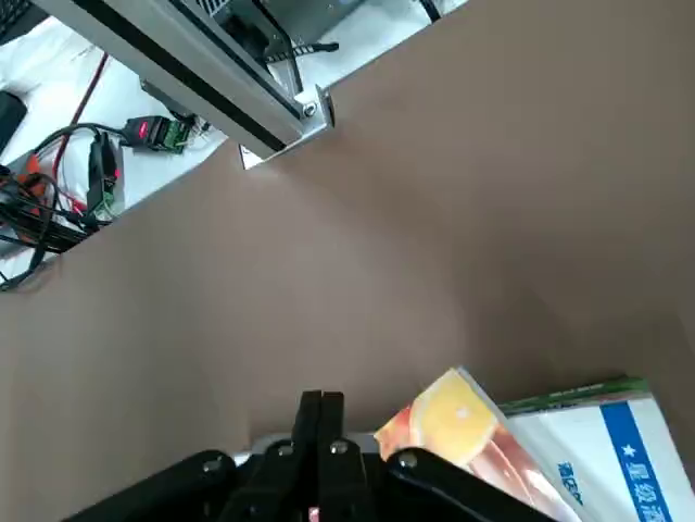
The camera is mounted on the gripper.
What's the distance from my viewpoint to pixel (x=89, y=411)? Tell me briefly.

In camera coordinates, pixel (x=89, y=411) has a depth of 36.1 cm.

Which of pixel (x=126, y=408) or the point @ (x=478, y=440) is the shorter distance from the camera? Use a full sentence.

When pixel (x=126, y=408) and the point @ (x=478, y=440) are compared by distance to the camera, the closer is the point @ (x=478, y=440).

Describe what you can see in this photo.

A black gripper reaches in from the bottom edge over a plain brown surface. At the lower right are printed packages or booklets, one with a picture of orange citrus fruit and one white with a blue band. At the upper left, a metal frame bar stands beside a white area with tangled black and red cables and small electronic parts.

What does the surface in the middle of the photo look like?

It is a plain, smooth brown surface with soft shadows on it.

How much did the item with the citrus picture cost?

Can't tell from the photo.

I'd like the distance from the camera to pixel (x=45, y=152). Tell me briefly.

The depth of pixel (x=45, y=152) is 51.8 cm.

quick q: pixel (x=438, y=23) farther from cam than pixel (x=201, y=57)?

yes

